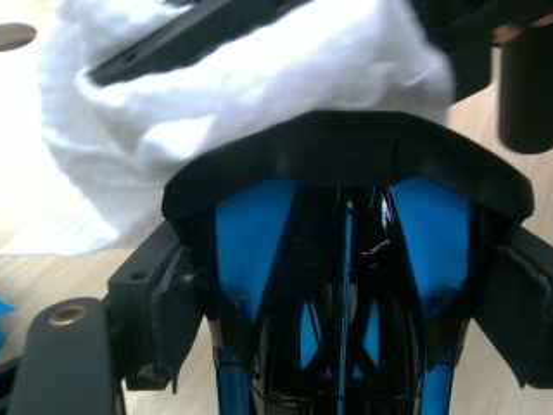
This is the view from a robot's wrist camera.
Operator: how far pixel [398, 149] from the white wet wipe seen at [261, 78]
A. 0.014 meters
B. 0.030 meters
Robot: B
Operator: What distance separates the white wet wipe seen at [261, 78] from the camera?
A. 0.131 meters
B. 0.073 meters
Robot: B
Operator: Distance between pixel [241, 293] and pixel [196, 38] please
A. 0.053 meters
B. 0.027 meters
Robot: A
Operator: Camera distance of pixel [415, 135]?
A. 0.039 meters
B. 0.101 meters
C. 0.162 meters
D. 0.063 meters
Robot: D
